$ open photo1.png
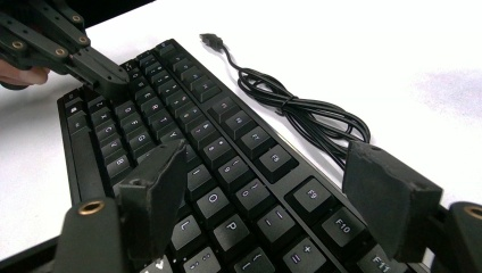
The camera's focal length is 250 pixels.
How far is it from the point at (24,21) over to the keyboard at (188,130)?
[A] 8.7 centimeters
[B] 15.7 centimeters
B
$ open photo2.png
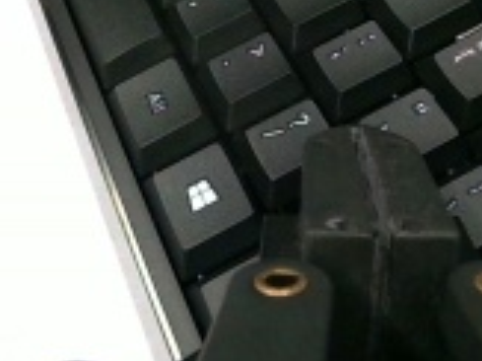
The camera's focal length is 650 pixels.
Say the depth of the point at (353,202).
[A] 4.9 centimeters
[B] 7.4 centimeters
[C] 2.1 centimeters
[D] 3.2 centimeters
B
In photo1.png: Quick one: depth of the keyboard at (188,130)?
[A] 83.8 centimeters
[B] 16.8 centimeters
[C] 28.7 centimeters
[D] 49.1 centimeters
B
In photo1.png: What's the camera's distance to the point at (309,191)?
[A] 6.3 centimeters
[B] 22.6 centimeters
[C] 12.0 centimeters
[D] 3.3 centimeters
C
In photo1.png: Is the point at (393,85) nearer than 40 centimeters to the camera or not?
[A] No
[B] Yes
B
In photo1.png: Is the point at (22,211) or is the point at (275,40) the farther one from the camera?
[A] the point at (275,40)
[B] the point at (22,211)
A
